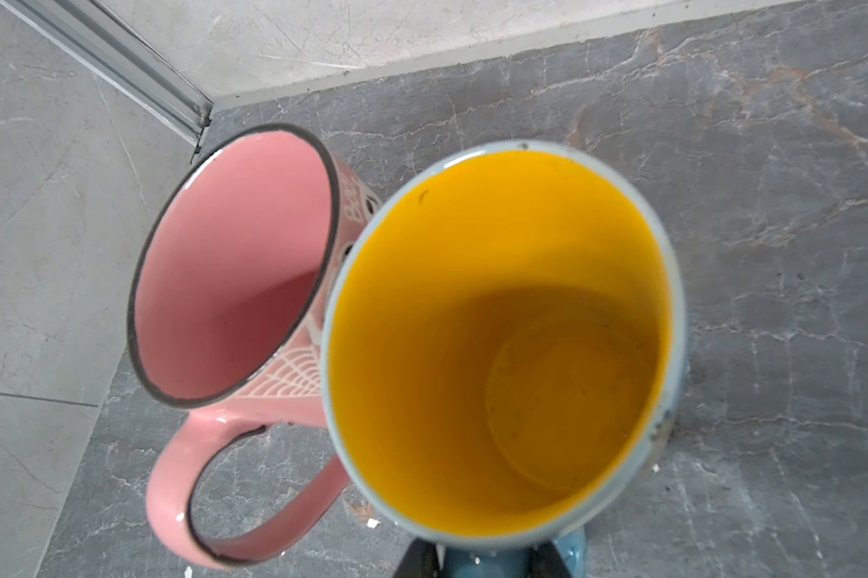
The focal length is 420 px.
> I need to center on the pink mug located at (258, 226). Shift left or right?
Left
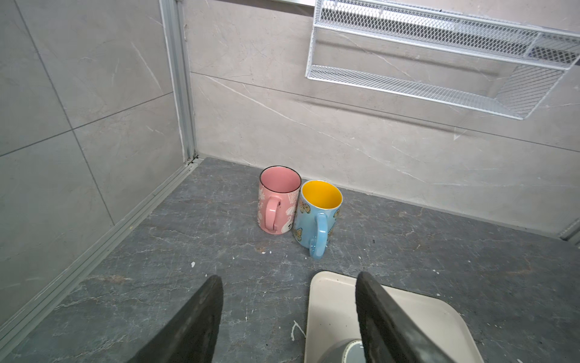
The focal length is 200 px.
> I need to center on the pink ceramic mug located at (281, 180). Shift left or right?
Left
